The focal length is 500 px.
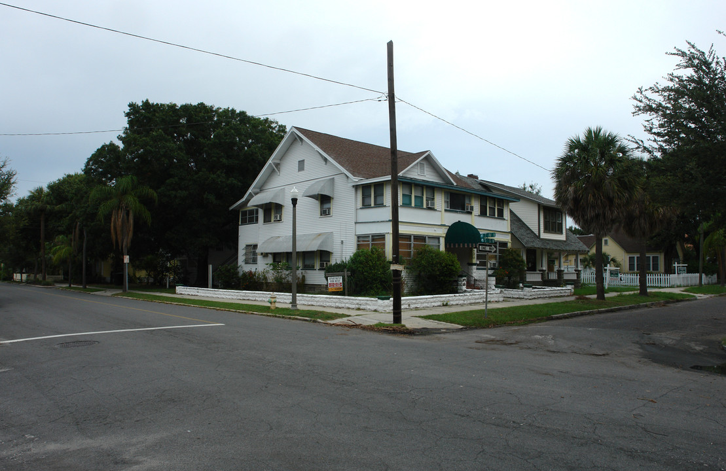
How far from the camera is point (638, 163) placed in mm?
13523

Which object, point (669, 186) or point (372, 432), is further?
point (669, 186)

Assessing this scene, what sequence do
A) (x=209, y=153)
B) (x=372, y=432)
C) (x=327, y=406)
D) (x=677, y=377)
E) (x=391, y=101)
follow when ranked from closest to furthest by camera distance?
(x=372, y=432) → (x=327, y=406) → (x=677, y=377) → (x=391, y=101) → (x=209, y=153)

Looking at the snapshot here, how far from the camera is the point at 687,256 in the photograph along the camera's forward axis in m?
56.3

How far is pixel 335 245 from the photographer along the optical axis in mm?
28266

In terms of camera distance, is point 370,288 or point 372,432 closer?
point 372,432

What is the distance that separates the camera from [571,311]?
68.0 feet

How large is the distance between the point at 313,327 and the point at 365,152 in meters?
18.2

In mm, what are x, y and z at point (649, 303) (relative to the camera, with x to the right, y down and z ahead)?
(15167, 3592, 26250)

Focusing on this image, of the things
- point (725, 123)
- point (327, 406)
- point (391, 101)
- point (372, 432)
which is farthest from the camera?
point (391, 101)

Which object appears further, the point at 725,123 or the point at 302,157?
the point at 302,157

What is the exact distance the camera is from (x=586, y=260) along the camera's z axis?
56.6 metres

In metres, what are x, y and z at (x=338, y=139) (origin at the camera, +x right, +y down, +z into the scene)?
(-1.62, -6.25, 32.28)

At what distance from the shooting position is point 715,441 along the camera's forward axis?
523 centimetres

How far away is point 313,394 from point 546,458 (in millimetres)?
3464

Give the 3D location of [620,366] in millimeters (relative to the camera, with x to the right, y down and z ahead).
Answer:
(5091, 2597, 9797)

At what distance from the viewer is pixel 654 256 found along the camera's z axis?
56.6 metres

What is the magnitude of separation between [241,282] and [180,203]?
364 inches

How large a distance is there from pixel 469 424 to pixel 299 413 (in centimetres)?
208

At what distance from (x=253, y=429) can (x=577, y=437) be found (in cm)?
357

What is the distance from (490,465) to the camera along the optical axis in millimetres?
4582

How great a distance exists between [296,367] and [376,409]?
9.89ft

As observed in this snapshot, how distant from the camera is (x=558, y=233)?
38.7m
